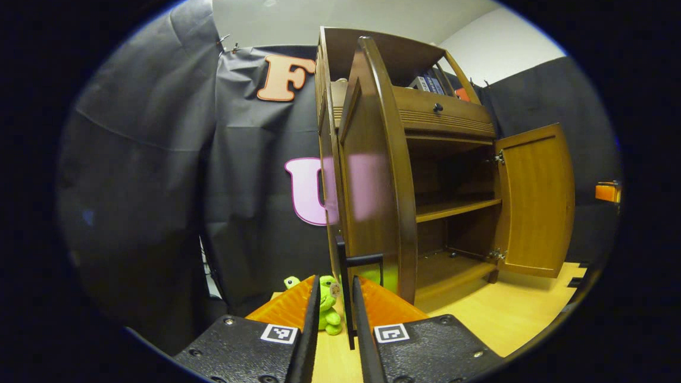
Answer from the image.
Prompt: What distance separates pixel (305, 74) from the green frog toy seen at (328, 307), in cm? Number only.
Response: 102.2

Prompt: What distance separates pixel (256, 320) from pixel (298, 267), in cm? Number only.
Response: 70.5

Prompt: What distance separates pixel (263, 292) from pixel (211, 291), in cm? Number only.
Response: 21.0

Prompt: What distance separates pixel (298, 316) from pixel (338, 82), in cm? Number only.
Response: 46.4

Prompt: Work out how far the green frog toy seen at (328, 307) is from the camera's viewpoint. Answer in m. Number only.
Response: 0.416

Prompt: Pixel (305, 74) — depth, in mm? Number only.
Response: 720

